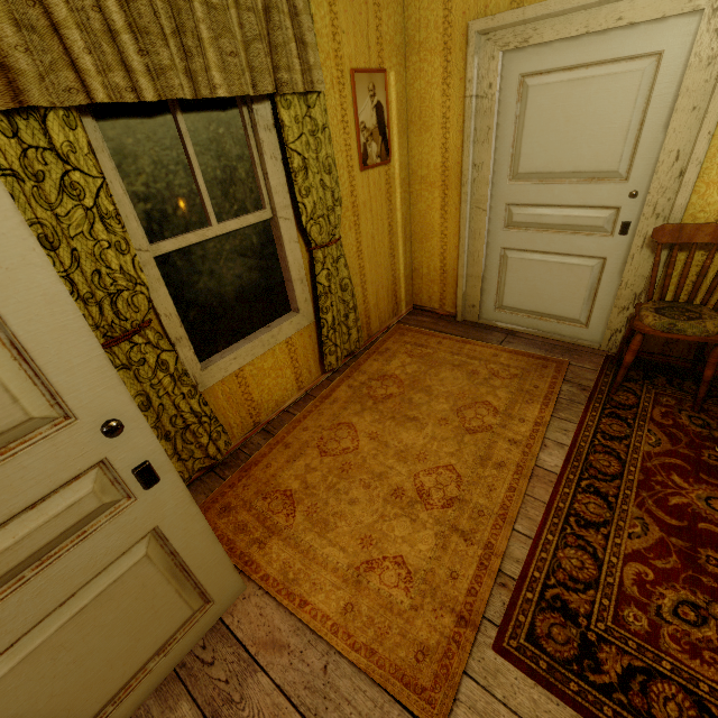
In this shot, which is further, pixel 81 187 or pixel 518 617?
pixel 518 617

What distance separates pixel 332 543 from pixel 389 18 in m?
3.61

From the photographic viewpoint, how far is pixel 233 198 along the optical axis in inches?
86.1

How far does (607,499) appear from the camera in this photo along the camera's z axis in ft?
6.48

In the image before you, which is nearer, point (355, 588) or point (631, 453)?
point (355, 588)

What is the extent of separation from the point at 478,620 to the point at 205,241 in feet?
7.87

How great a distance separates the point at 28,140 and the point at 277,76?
4.07 feet

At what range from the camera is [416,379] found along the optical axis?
3.03 metres

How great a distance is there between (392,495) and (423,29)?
11.1 ft

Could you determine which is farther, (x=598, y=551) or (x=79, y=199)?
(x=598, y=551)

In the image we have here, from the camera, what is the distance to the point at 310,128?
2250 mm

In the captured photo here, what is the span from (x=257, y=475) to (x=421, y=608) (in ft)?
4.15

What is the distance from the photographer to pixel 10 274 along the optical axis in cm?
82

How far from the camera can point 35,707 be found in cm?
113

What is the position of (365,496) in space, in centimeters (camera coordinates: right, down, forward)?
(4, 83, 216)

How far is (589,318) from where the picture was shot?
10.1ft

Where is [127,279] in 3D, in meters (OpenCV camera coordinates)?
(-1.07, -0.37, 1.66)

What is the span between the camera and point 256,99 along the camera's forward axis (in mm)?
2025

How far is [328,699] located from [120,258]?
80.7 inches

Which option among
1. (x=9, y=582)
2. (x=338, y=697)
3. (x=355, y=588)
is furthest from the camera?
(x=355, y=588)

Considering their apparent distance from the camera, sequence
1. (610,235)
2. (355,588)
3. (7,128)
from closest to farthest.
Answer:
(7,128) → (355,588) → (610,235)

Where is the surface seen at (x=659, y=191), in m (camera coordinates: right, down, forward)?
(1.99, -1.11, 2.38)

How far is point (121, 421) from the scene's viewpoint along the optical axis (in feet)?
3.60
